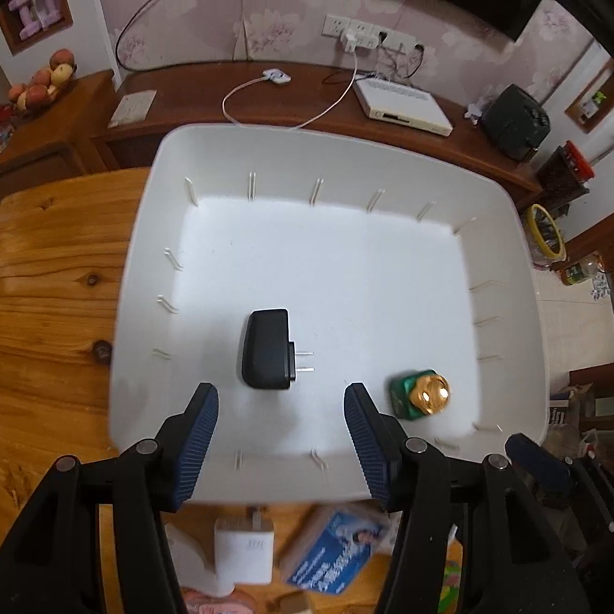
If the photo is trimmed a little at a time from the bottom, which of the black plug adapter or the white charger gets cut off first? the white charger
Sweeping your eyes across the image from right to left, which do you reach first, the gold cap at x=421, y=394 or the white charger? the gold cap
If the black plug adapter is pushed straight away from the gold cap at x=421, y=394, which way does the black plug adapter slide in the image, left or right? left
Suppose a robot must pull the white bin at x=509, y=264, not push it, so it lines up with the image centre. Which side of the white bin at x=509, y=264 should the gripper hold, left or right? left
